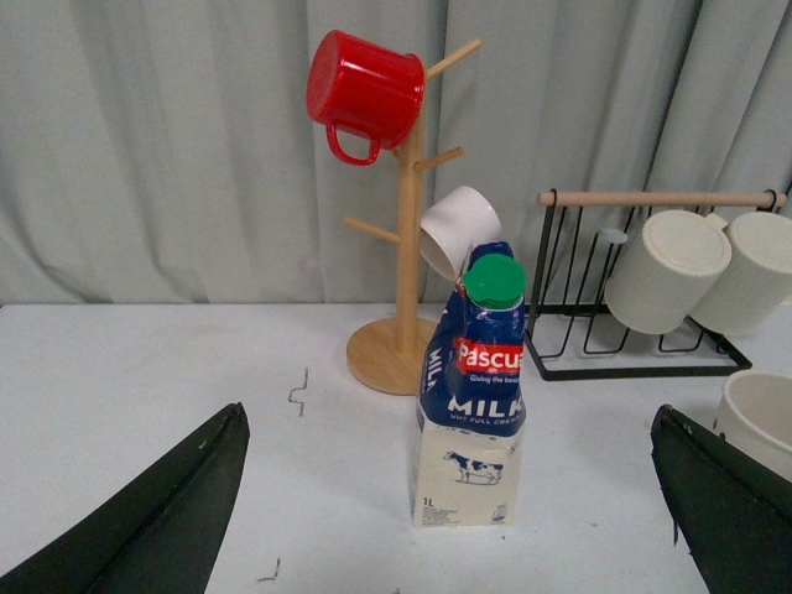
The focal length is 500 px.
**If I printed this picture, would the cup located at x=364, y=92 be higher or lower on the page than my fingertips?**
higher

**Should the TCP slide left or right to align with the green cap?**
right

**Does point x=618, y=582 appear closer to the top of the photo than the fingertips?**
no

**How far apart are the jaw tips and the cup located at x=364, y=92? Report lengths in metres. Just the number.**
0.305

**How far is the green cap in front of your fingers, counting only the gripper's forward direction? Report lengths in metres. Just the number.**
0.156

